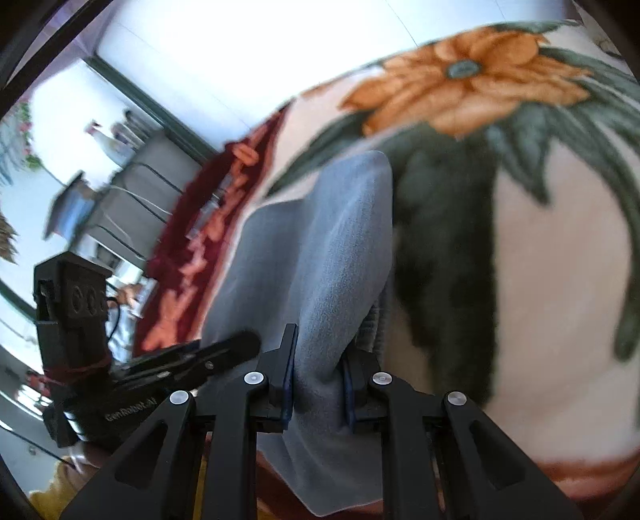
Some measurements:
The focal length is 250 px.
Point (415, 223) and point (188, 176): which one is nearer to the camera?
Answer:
Point (415, 223)
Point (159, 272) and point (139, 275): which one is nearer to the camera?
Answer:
Point (159, 272)
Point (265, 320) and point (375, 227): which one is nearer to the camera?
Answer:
Point (375, 227)
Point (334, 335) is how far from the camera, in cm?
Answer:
8.9 cm
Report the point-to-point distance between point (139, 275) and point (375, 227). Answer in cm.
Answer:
81.4 cm
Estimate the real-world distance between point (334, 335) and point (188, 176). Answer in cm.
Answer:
100.1 cm
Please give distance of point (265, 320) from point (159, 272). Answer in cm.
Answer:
52.6 cm
